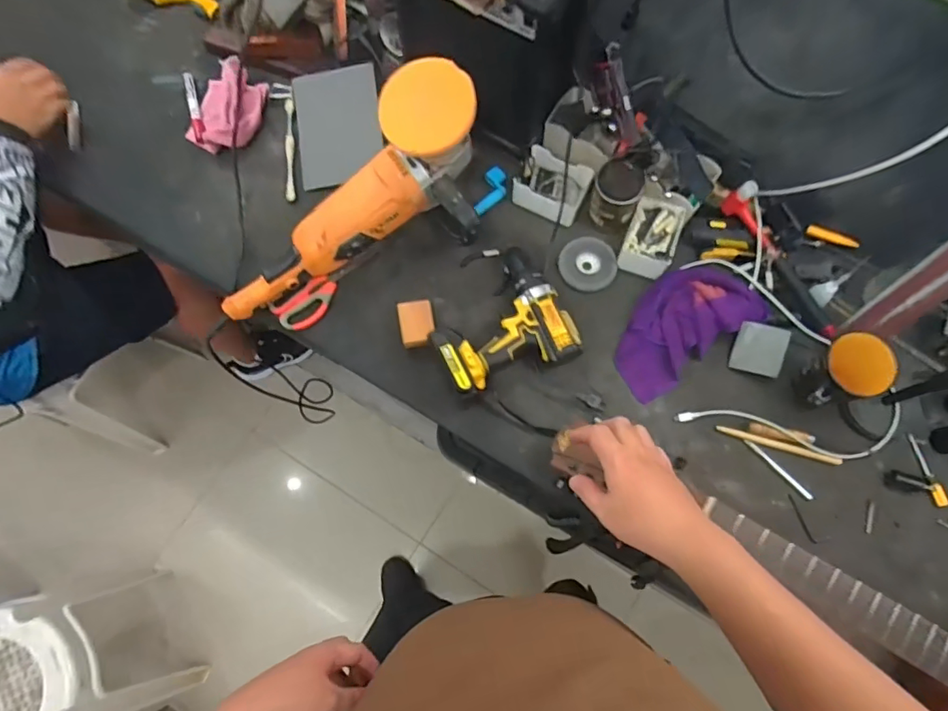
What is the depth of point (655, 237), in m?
0.776
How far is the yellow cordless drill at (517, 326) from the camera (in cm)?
76.2
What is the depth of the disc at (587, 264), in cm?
81.4
